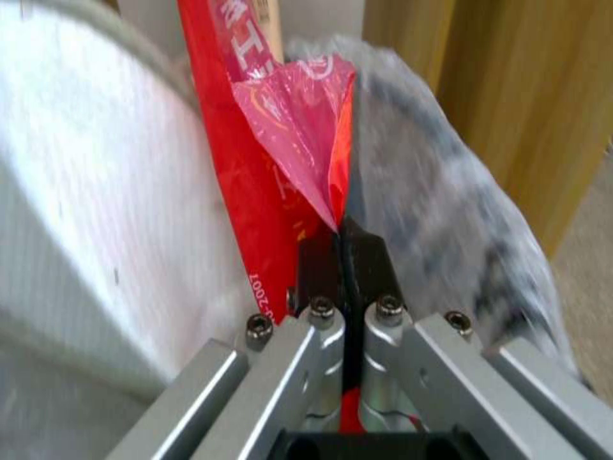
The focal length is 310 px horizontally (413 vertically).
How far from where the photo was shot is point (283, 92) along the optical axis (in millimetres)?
127

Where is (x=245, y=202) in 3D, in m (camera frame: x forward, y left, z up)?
(0.138, 0.027, 0.008)

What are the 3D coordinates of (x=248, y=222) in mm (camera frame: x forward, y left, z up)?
(139, 27, 2)

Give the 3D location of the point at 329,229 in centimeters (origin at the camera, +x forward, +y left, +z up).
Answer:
(13.1, -0.9, -0.1)

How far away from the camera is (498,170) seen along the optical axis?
1.509 feet

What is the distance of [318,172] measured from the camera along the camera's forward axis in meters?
0.126

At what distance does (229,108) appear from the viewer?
0.420 feet

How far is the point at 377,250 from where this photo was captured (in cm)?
11.8

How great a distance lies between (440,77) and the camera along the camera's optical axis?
1.487ft

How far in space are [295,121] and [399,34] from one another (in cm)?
46.7

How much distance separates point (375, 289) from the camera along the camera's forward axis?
10.3 cm

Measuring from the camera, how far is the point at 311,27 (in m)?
0.845

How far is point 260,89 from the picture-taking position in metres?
0.124

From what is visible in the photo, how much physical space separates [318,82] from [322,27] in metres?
0.811
